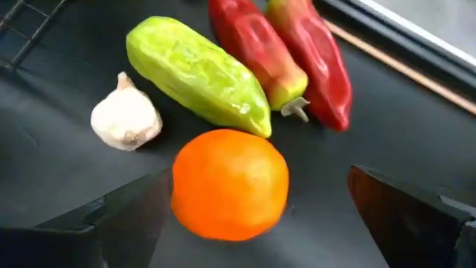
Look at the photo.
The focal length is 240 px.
> is the white garlic thinner than 7 centimetres across
Write 1 for yes and 0 for no.
1
> Depth-wise, the orange or the green cucumber: which comes first?
The orange
